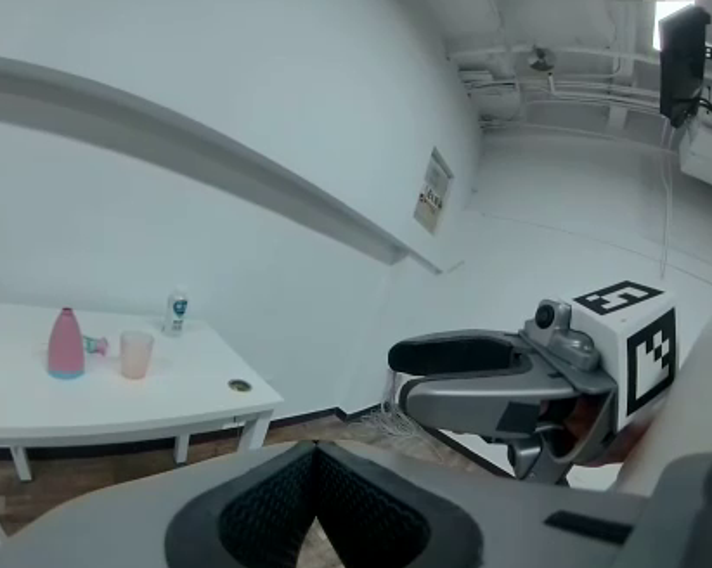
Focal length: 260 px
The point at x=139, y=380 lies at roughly 0.47 m from the camera.
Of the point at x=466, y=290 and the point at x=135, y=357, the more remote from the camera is the point at x=466, y=290.
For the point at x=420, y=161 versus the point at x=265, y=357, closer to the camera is the point at x=265, y=357.
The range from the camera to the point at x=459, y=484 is 0.07 m.
